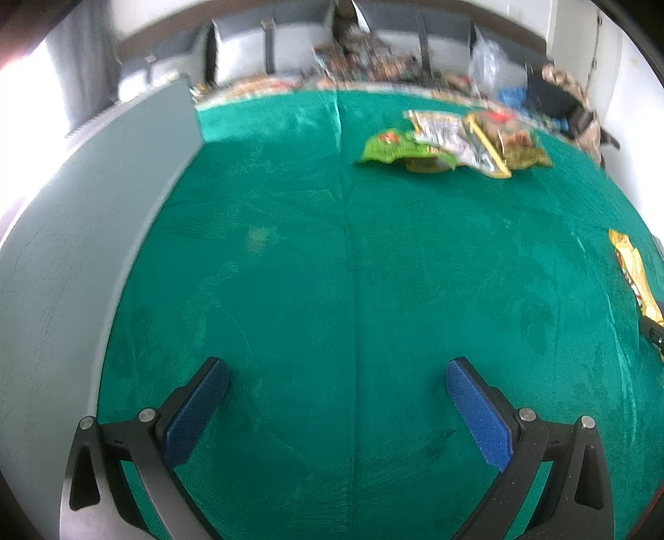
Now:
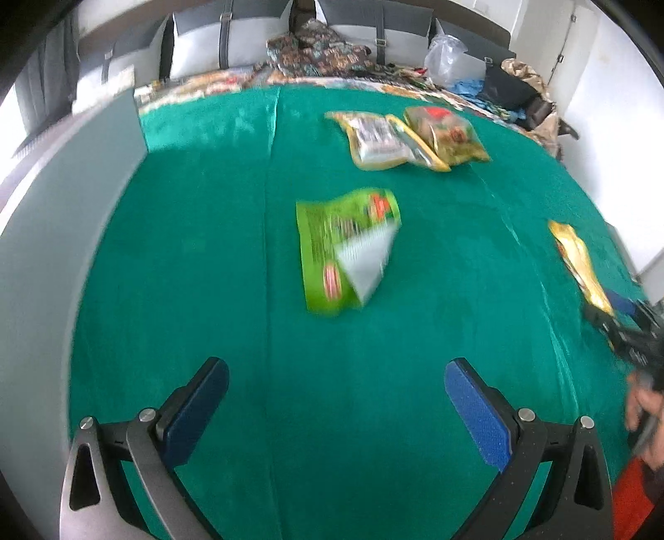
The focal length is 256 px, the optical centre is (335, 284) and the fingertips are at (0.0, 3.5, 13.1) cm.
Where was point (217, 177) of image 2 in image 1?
[282, 170]
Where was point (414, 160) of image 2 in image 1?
[475, 165]
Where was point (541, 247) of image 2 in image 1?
[604, 257]
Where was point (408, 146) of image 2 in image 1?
[474, 149]
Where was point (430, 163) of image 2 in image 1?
[493, 168]
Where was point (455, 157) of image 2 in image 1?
[521, 162]
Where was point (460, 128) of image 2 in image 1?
[525, 133]
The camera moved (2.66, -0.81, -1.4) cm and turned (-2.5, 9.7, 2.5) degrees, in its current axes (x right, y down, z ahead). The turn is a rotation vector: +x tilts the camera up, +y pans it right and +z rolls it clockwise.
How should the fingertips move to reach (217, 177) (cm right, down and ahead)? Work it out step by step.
Same point in image 1: (282, 170)
Lens distortion: too large to triangulate
Depth by eye ≈ 20.7 cm
Right of the camera ≈ -11.1 cm
Down from the camera ≈ -10.1 cm
Offset = (right, down, depth) − fingertips = (-11.1, -10.1, 20.7) − (0.0, 3.5, 13.1) = (-11.1, -13.6, 7.6) cm
Is that point where the fingertips would close? no
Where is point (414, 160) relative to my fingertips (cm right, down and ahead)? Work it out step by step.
Same point in image 1: (475, 165)
Lens distortion: too large to triangulate
Depth by eye ≈ 22.5 cm
Right of the camera ≈ 7.9 cm
Down from the camera ≈ -12.3 cm
Offset = (right, down, depth) − fingertips = (7.9, -12.3, 22.5) − (0.0, 3.5, 13.1) = (7.9, -15.8, 9.4) cm
Is that point where the fingertips would close? no
